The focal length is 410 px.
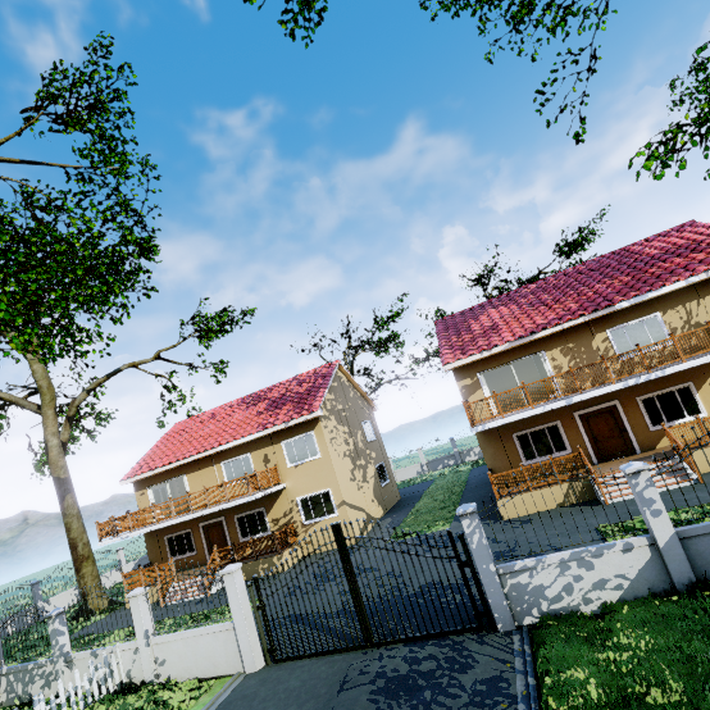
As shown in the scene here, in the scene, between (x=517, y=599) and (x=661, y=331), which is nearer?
(x=517, y=599)

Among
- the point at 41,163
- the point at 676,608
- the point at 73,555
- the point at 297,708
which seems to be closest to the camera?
the point at 676,608

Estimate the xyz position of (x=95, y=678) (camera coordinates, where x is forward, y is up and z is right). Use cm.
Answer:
(1056, -867, -693)

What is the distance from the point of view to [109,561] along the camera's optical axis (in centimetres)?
5116

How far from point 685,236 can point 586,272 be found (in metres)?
4.22

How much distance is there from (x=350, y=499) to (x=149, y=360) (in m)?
19.5

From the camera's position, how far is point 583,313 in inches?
672

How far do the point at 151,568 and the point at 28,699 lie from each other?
8950mm

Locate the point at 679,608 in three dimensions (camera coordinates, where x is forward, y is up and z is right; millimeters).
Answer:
(6914, -4373, 5571)

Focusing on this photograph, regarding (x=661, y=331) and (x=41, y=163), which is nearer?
(x=41, y=163)

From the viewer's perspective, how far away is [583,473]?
15.4 m

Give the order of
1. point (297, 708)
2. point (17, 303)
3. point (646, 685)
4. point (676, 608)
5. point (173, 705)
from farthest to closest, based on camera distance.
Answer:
point (17, 303) > point (173, 705) > point (297, 708) > point (676, 608) > point (646, 685)

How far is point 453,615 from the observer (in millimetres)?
8830

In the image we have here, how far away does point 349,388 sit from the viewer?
89.7 ft

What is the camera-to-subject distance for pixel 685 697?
515 centimetres

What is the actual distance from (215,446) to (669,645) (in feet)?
66.7

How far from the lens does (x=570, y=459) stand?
56.5 feet

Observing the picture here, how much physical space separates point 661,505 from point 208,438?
70.6 feet

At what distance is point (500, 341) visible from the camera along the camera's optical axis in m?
18.4

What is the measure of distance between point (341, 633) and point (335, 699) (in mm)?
2900

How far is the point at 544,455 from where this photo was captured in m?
17.6

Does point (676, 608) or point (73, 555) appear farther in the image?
point (73, 555)

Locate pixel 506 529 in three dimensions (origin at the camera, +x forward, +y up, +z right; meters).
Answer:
(14.70, -6.42, 5.51)
